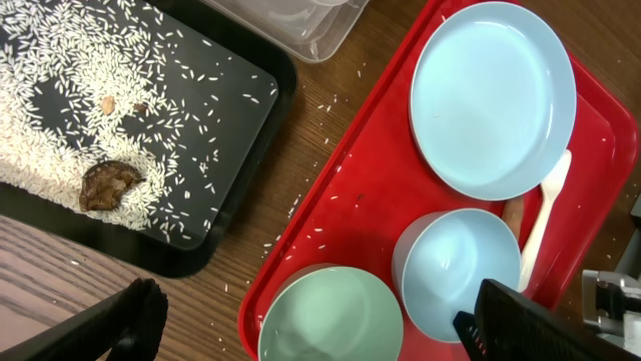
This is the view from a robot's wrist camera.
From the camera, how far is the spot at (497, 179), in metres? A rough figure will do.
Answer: 0.33 metres
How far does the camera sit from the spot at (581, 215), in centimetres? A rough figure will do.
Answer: 36 centimetres
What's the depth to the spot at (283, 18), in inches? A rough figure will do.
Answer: 11 inches
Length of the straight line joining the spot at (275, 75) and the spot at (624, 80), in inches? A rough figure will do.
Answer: 16 inches
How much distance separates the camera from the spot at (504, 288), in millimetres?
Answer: 83 millimetres
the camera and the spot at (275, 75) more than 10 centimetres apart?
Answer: yes
